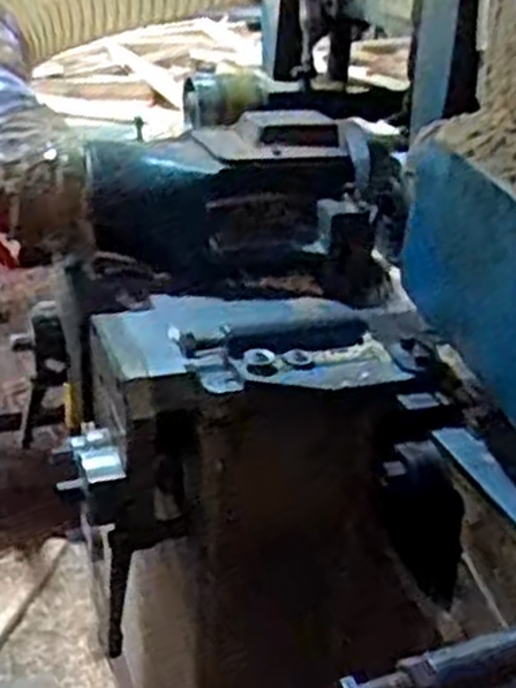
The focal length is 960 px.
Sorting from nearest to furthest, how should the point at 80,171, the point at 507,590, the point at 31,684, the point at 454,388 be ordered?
1. the point at 507,590
2. the point at 454,388
3. the point at 80,171
4. the point at 31,684

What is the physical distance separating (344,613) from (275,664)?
0.289ft

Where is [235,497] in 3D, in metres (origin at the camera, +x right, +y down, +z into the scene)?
(-0.021, 0.142, 0.880)

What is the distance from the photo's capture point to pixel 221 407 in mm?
827

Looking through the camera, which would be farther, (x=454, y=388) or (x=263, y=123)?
(x=263, y=123)

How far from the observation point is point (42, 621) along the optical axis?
5.478ft

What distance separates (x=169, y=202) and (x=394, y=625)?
0.488 metres

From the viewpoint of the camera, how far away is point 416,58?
1107mm

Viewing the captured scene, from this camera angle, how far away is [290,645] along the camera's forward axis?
37.88 inches

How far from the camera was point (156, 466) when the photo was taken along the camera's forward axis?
2.844 ft

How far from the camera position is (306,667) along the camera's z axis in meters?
0.969

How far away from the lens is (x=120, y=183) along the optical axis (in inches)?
38.30

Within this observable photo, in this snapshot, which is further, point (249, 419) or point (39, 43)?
point (39, 43)

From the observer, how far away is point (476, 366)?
2.401ft

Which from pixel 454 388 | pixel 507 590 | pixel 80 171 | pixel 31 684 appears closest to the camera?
pixel 507 590

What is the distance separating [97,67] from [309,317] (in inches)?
61.91

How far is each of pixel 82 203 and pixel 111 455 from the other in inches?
10.24

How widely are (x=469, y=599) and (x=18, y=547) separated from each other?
1.292 metres

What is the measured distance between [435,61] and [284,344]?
16.12 inches

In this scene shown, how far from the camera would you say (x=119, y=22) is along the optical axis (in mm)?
1125

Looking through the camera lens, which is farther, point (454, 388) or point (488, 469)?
point (454, 388)

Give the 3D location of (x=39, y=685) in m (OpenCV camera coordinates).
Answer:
(-0.356, 0.559, 1.551)

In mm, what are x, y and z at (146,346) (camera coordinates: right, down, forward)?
(-100, 3, 859)
